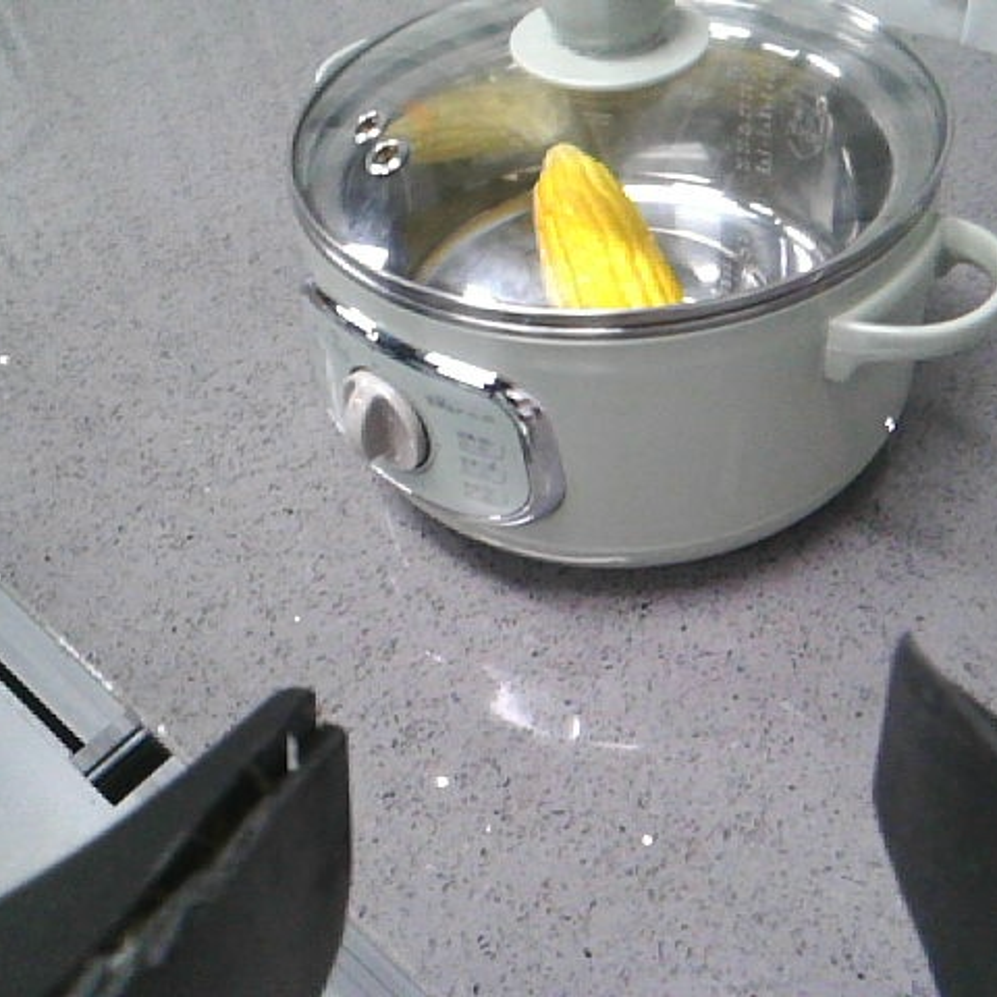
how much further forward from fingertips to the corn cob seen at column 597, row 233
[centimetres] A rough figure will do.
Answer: 33
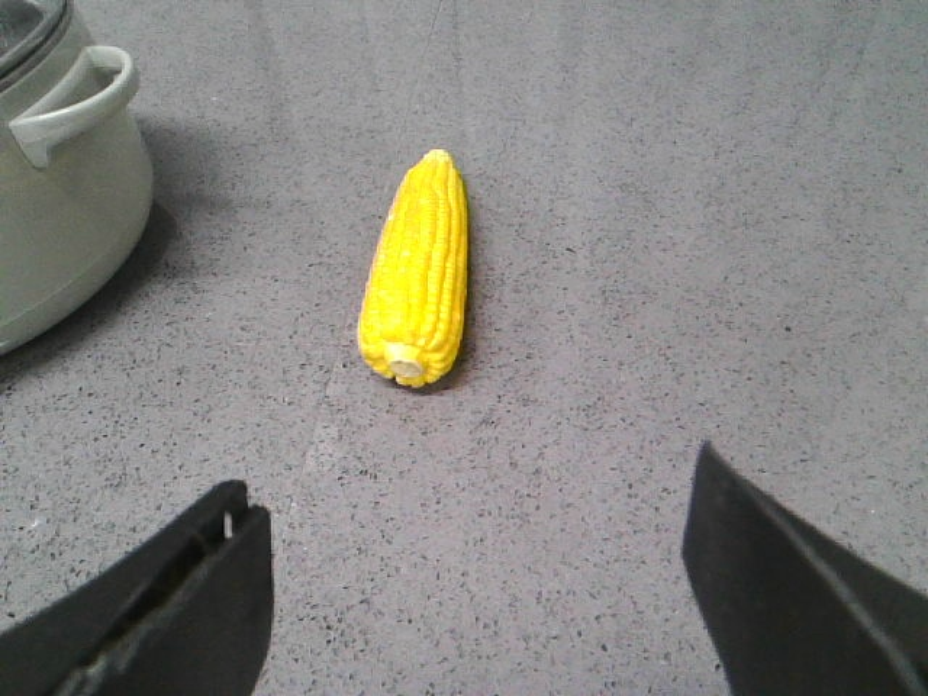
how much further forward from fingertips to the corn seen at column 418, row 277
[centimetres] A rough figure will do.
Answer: 24
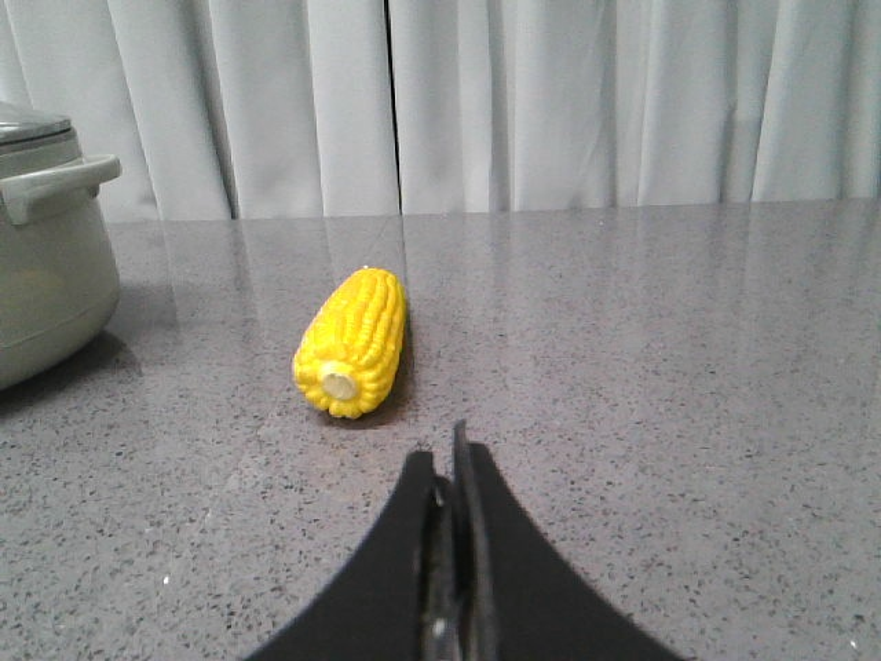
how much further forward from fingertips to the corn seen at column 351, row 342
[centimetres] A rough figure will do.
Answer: 21
